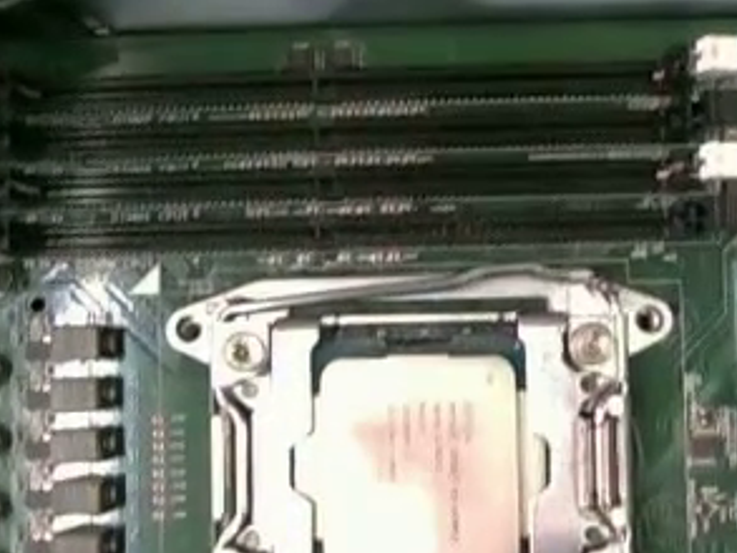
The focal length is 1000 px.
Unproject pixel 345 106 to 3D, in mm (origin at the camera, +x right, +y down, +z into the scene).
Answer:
(-4, -35, 209)

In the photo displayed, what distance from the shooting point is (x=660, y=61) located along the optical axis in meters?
0.20

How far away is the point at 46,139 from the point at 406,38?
0.08 m

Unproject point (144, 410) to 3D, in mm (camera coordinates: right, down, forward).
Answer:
(-46, 28, 207)

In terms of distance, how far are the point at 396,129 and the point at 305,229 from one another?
0.091 ft

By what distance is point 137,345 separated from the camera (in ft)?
0.69

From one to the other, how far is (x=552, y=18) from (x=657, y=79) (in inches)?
1.00

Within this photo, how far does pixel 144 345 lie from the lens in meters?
0.21

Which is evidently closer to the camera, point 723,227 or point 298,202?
point 723,227

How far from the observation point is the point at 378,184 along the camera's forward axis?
20.6 cm

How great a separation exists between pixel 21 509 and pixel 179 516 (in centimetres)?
3.3

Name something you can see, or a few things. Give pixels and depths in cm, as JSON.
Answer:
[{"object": "chip", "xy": [411, 466], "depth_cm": 19.3}]

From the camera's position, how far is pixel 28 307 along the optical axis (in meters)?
0.21

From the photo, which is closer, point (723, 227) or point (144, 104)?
point (723, 227)

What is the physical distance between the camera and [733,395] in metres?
0.20

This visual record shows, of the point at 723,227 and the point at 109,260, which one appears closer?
the point at 723,227

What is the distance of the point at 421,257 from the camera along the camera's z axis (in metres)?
0.20

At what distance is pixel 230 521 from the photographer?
7.83 inches
